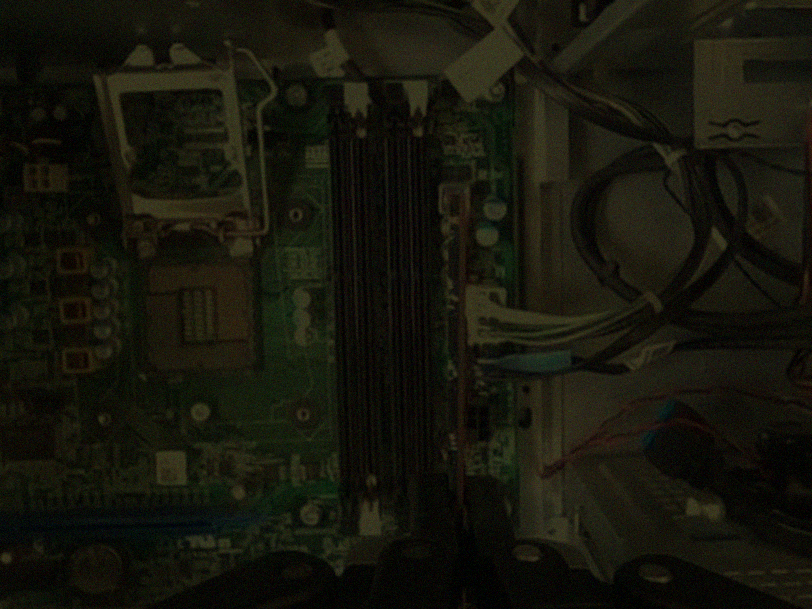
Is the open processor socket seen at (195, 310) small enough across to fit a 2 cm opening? No.
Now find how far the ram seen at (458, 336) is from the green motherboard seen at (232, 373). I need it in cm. 8.7 cm.
